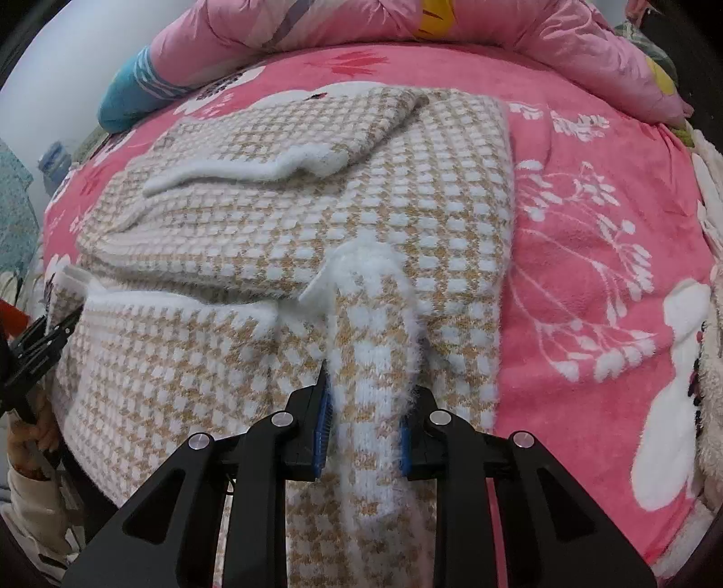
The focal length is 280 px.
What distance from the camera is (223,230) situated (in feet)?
0.46

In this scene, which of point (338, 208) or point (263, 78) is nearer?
point (338, 208)

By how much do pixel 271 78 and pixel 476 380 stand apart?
0.52 metres

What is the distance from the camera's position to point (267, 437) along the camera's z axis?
6.5cm

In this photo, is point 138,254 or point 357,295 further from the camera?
point 138,254

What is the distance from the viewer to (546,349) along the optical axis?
12.0 centimetres

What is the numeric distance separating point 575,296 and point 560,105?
286 millimetres

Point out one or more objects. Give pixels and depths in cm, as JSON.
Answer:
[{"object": "sweater", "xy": [316, 235], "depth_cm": 12.4}]

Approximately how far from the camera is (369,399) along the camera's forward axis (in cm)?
8.4

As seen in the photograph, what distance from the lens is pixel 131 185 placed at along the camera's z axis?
211 millimetres

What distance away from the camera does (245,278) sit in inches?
4.85

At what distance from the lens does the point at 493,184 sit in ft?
0.40

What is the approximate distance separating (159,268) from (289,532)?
15.9cm

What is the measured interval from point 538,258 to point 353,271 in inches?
4.21

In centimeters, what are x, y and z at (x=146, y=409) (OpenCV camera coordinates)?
(-12.4, 6.4, 11.8)

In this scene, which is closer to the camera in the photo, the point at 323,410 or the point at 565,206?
the point at 323,410

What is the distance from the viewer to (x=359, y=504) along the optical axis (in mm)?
69

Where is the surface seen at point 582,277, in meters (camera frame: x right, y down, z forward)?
(0.134, -0.013, 0.126)
